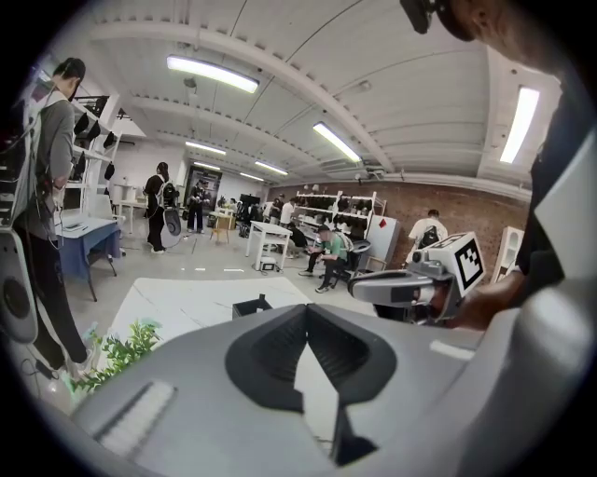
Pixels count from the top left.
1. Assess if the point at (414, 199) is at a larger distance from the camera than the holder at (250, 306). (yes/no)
Yes
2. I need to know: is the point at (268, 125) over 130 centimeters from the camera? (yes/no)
Yes
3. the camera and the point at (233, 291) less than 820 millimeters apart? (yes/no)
Yes
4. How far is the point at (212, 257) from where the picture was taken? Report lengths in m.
The point at (212, 257) sits about 2.408 meters away.
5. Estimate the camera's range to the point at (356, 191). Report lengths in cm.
Somewhere near 376.5 centimeters.
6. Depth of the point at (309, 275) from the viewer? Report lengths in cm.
Close to 275.5 centimeters.
